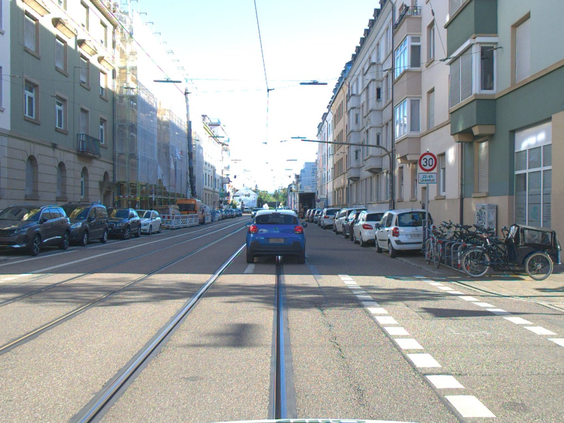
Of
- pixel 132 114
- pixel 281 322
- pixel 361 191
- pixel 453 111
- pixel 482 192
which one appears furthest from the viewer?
pixel 361 191

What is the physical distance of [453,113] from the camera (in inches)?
897

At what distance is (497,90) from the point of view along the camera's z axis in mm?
19524

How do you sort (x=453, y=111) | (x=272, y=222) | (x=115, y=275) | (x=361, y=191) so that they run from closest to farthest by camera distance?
1. (x=115, y=275)
2. (x=272, y=222)
3. (x=453, y=111)
4. (x=361, y=191)

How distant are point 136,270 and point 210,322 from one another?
267 inches

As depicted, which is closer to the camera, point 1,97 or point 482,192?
point 482,192

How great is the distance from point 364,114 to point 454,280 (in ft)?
132

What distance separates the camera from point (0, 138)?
25.1m

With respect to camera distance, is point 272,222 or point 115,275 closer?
point 115,275

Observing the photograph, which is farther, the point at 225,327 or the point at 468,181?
the point at 468,181

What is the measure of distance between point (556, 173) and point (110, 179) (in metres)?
32.6

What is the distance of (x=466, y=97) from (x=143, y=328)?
17095 millimetres

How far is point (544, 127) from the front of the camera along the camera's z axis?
16.9m

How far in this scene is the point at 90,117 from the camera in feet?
122

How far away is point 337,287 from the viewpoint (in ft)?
35.8

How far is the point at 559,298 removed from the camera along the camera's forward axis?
392 inches

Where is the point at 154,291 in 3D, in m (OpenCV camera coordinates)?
(-2.32, 1.39, 10.45)

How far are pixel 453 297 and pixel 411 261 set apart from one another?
7.30 m

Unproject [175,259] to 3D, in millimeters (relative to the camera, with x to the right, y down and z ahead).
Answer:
(-3170, 1364, 16975)

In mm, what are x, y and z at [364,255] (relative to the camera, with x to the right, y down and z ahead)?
(2772, 1396, 19133)

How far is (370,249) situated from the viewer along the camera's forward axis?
21.7 metres

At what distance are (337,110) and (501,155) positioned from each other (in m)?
55.8

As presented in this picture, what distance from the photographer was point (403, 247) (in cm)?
1945
